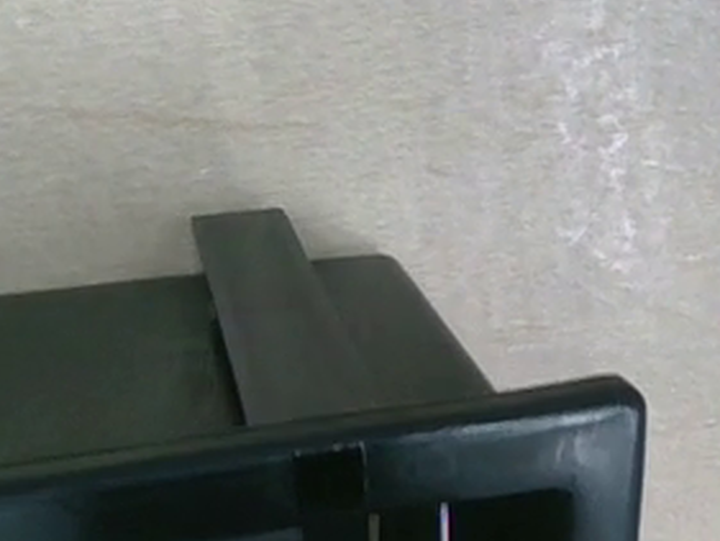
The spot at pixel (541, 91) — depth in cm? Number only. 18.5
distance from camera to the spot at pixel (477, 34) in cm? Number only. 18.0
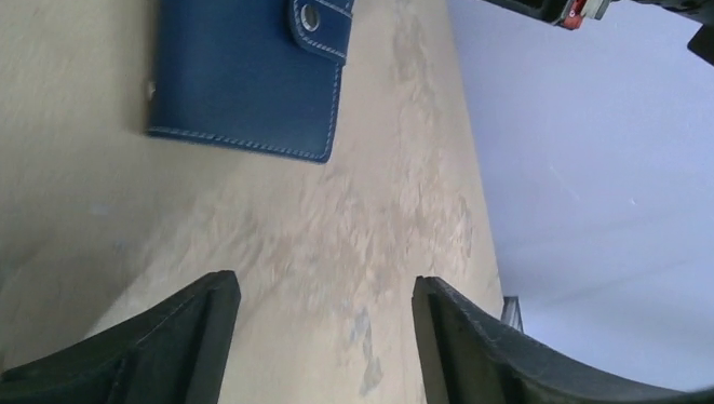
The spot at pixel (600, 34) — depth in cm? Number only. 50.5
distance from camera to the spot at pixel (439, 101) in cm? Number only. 45.4
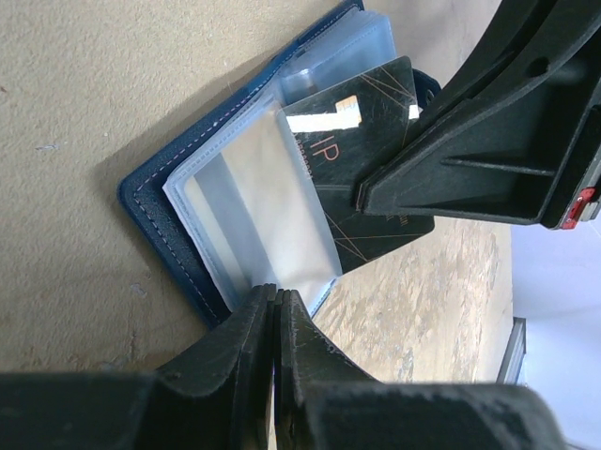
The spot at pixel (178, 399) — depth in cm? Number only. 3.8
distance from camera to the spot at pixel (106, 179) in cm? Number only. 10.9
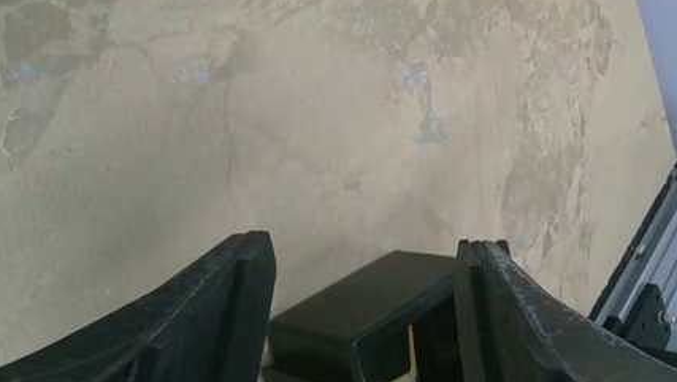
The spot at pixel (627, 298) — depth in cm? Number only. 64.2
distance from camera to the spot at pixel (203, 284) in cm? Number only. 11.1
